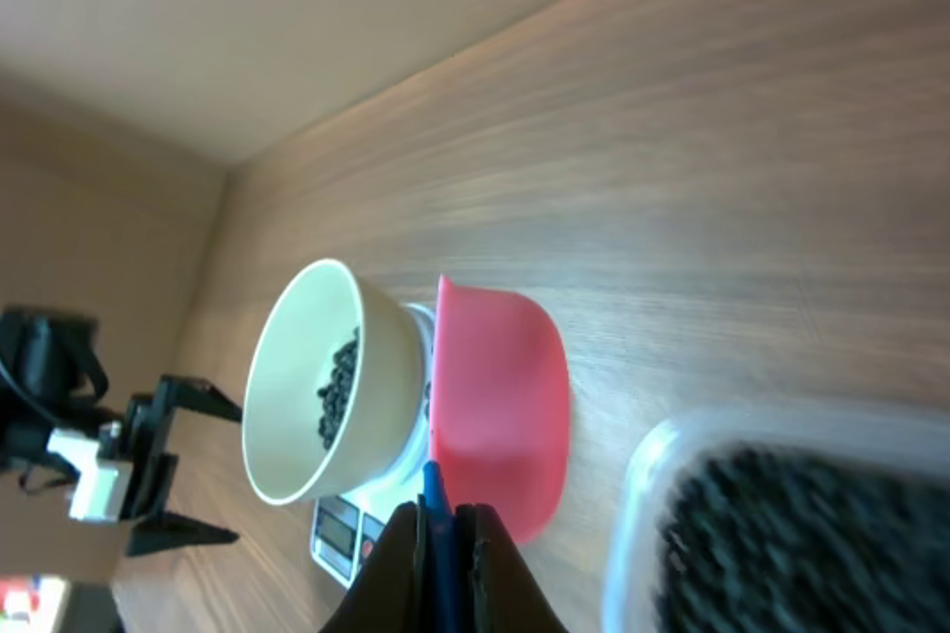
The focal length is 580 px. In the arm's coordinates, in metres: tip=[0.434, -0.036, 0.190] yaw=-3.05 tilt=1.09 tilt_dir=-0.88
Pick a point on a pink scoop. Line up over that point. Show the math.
Pink scoop: at (496, 407)
Going straight down, the gripper lands at: (782, 546)
Offset right in the picture ≈ -0.012 m
Offset up in the picture ≈ 0.027 m
Picture right, in the arm's axes = (cos(yaw), sin(yaw)) = (cos(-3.05), sin(-3.05)) = (-0.996, -0.091)
Picture up, in the arm's axes = (-sin(yaw), cos(yaw)) = (0.091, -0.996)
Move = offset right × picture right + offset up × picture up = -0.012 × (-0.996, -0.091) + 0.027 × (0.091, -0.996) = (0.014, -0.026) m
Goal = tip + move = (0.434, -0.036) + (0.014, -0.026) = (0.448, -0.062) m
Length of the move = √(0.014² + (-0.026)²) = 0.030 m
Lined up before moving (within 0.02 m)? 0.030 ≥ 0.02, so no
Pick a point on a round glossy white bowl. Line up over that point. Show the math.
Round glossy white bowl: at (330, 304)
Going straight down, the gripper lands at: (782, 546)
Offset right in the picture ≈ -0.291 m
Offset up in the picture ≈ 0.178 m
Picture right, in the arm's axes = (cos(yaw), sin(yaw)) = (cos(-3.05), sin(-3.05)) = (-0.996, -0.091)
Picture up, in the arm's axes = (-sin(yaw), cos(yaw)) = (0.091, -0.996)
Move = offset right × picture right + offset up × picture up = -0.291 × (-0.996, -0.091) + 0.178 × (0.091, -0.996) = (0.306, -0.151) m
Goal = tip + move = (0.434, -0.036) + (0.306, -0.151) = (0.740, -0.187) m
Length of the move = √(0.306² + (-0.151)²) = 0.341 m
Lined up before moving (within 0.02 m)? 0.341 ≥ 0.02, so no
